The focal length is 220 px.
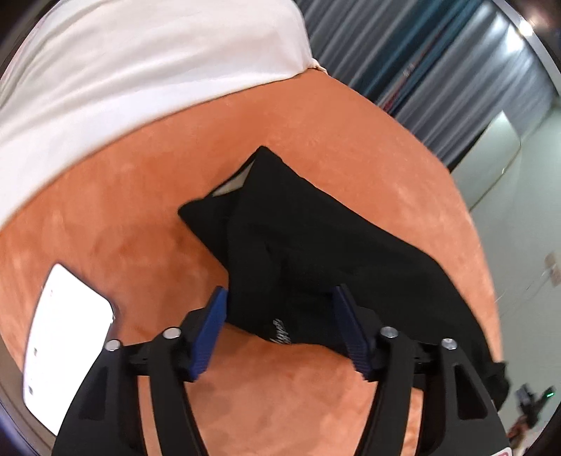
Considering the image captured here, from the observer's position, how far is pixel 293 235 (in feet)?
0.697

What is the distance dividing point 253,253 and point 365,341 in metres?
0.126

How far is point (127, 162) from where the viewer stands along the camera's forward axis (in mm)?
187

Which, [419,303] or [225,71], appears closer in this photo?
[419,303]

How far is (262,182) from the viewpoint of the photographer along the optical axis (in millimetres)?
220

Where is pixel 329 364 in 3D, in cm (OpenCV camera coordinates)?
(4.4, 11.3, 16.9)

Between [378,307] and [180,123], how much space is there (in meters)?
0.348

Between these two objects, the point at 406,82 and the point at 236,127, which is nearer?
the point at 236,127

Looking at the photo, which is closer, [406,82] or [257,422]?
[257,422]

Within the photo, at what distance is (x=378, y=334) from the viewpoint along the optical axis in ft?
0.237

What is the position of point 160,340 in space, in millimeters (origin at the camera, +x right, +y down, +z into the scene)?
(-45, 38, 67)

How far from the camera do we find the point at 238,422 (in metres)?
0.114

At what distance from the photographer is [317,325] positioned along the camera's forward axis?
0.576 feet

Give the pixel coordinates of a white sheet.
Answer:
(123,70)

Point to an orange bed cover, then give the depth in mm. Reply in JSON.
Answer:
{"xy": [140, 196], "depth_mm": 177}

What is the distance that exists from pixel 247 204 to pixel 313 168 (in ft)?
0.542

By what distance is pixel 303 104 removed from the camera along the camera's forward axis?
50.1 centimetres

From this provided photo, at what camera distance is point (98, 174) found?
163mm

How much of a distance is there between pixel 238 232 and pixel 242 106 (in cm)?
30.0
